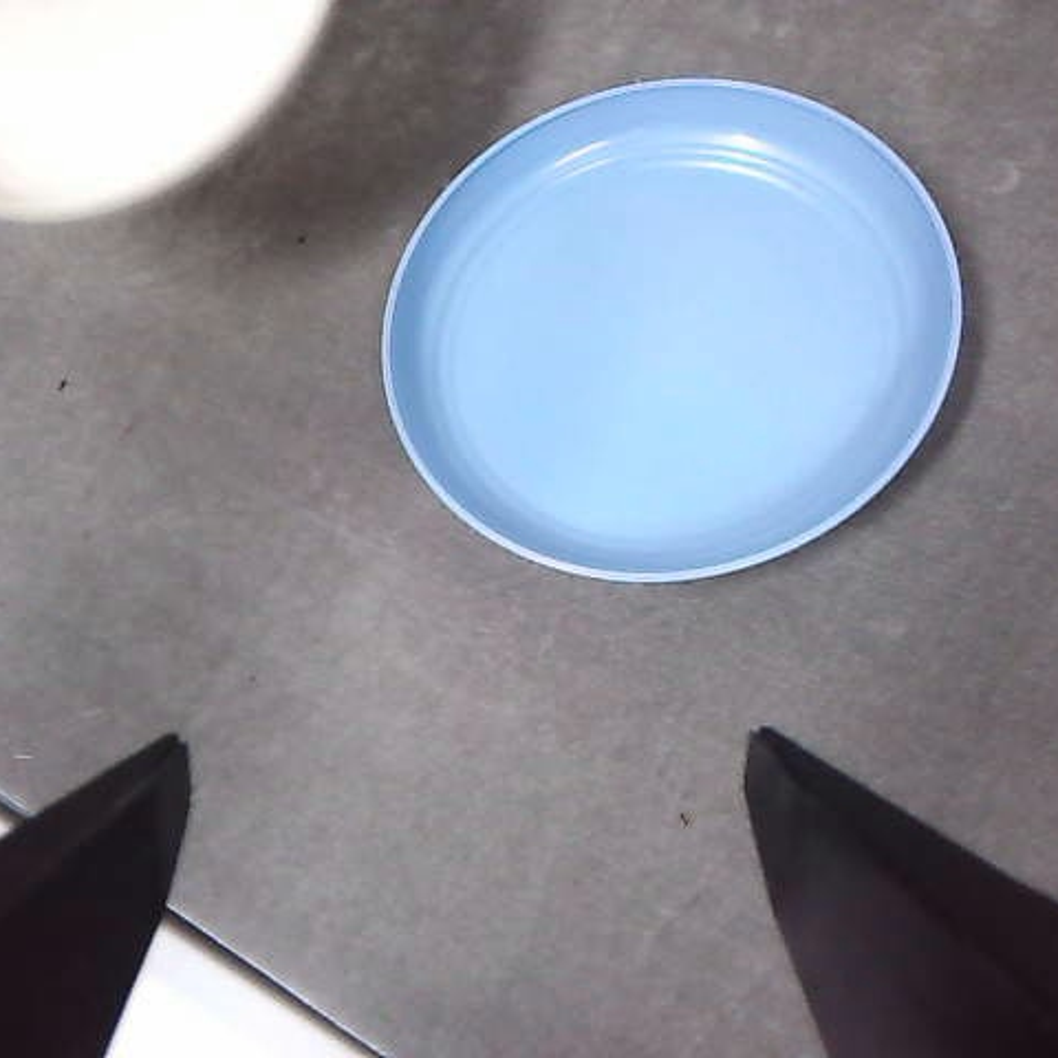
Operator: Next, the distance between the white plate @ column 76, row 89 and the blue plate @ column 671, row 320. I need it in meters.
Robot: 0.284 m
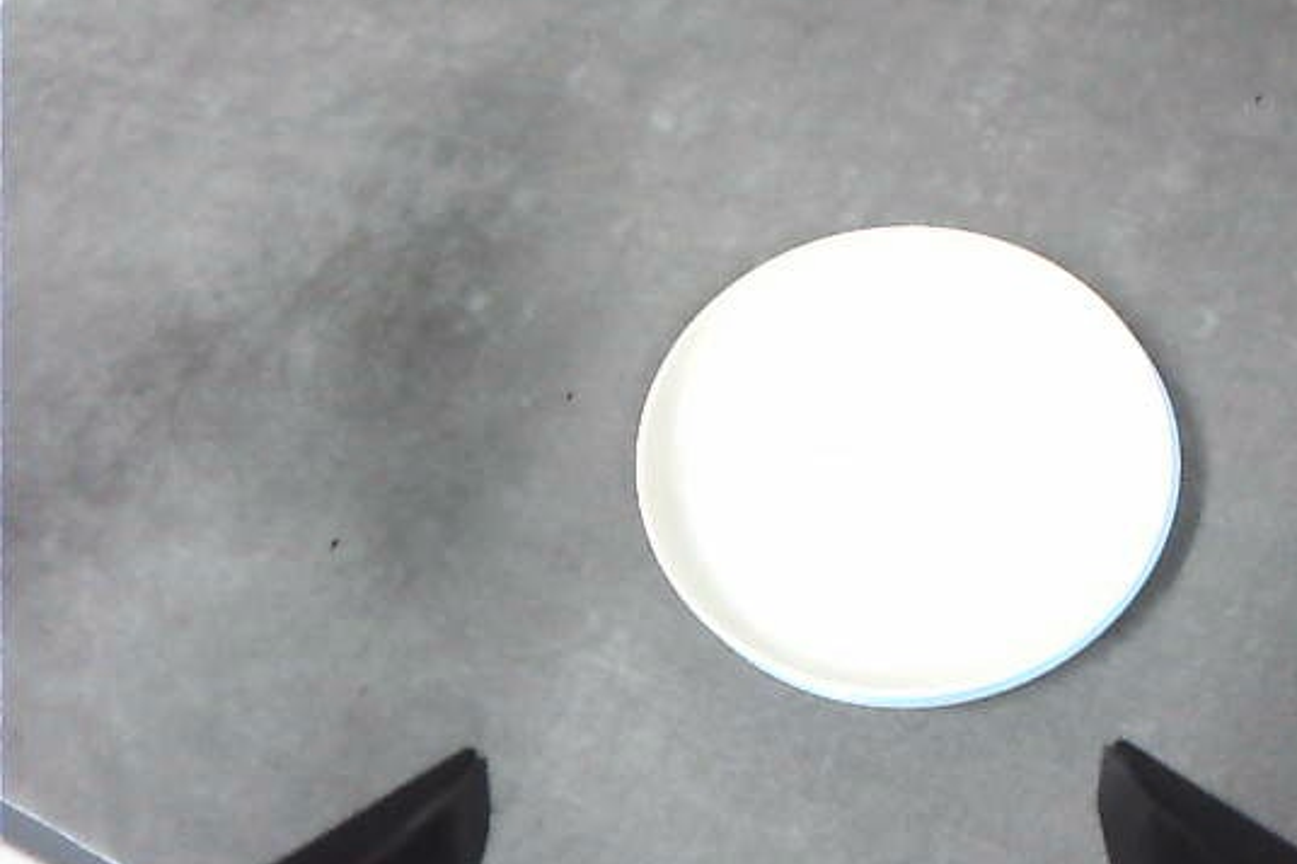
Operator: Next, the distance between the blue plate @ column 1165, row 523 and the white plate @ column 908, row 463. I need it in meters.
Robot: 0.103 m
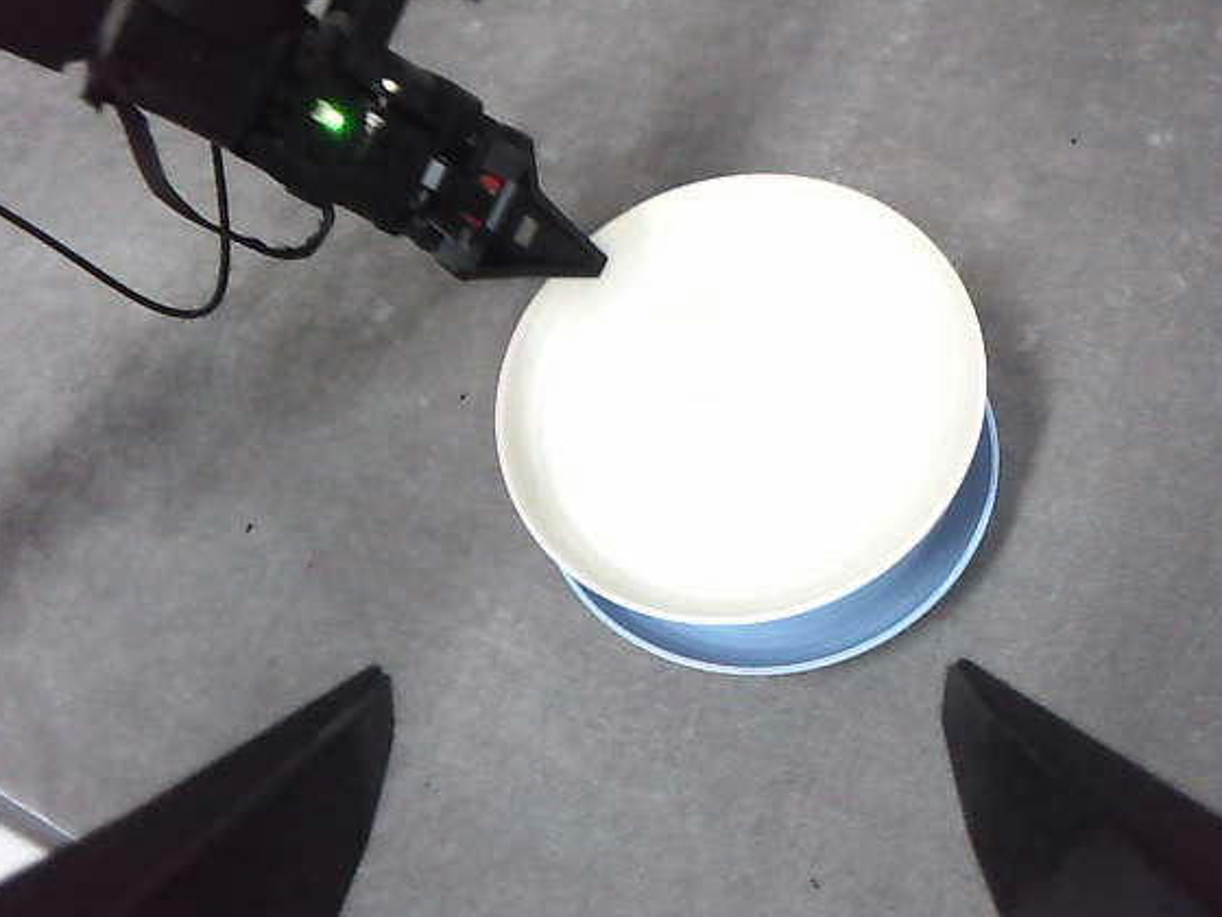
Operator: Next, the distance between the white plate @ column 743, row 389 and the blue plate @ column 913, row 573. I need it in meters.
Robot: 0.104 m
